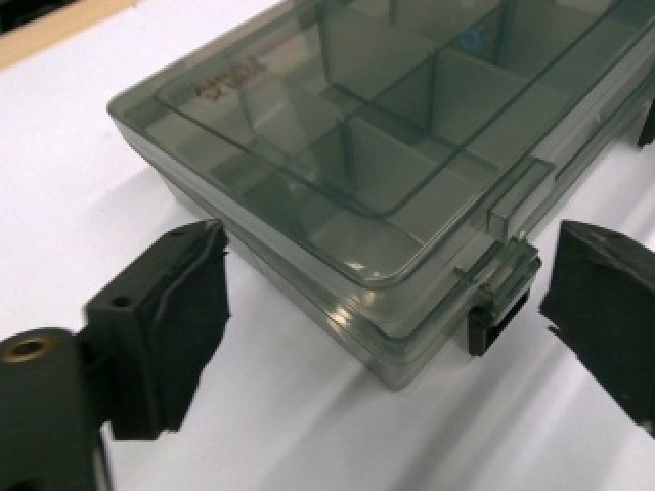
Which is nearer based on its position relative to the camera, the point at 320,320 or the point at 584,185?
the point at 320,320

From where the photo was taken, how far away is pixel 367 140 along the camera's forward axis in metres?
0.14

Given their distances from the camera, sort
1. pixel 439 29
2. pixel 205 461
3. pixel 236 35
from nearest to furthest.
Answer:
pixel 205 461 → pixel 236 35 → pixel 439 29

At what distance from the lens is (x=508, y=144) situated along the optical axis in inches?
6.37

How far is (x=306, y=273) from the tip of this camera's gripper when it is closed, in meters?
0.02

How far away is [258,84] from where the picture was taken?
0.16 meters

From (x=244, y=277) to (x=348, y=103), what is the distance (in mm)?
102

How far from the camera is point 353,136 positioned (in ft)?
0.47

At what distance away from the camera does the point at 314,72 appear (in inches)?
8.55

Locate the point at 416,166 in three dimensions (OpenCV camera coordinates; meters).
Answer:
(0.027, -0.023, 0.131)

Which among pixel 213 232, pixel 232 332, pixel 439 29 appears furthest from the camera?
pixel 439 29

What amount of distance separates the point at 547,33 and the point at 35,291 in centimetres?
22.5

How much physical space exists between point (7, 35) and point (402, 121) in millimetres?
342

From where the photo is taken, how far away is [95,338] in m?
0.07

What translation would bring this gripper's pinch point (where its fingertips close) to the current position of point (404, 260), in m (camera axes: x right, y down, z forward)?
(0.010, 0.004, 0.047)

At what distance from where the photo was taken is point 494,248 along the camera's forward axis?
0.358 feet

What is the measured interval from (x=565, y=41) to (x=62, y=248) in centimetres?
21.9

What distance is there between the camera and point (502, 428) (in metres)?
0.12

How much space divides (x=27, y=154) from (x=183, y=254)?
19.1cm

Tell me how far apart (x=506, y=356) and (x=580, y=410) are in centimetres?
2.4

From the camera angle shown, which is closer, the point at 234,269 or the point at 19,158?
the point at 234,269

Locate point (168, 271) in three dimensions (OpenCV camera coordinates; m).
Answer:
(-0.027, 0.004, 0.079)

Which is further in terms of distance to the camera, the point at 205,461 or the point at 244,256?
the point at 244,256

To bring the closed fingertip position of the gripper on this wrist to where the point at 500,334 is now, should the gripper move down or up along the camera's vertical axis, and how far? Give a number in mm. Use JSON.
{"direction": "down", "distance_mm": 26}

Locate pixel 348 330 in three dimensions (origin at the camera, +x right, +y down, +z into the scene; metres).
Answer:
(0.005, 0.021, 0.108)

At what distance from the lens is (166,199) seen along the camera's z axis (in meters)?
0.20

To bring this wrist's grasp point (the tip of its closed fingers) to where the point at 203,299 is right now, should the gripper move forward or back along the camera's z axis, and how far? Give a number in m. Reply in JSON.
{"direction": "back", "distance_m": 0.022}
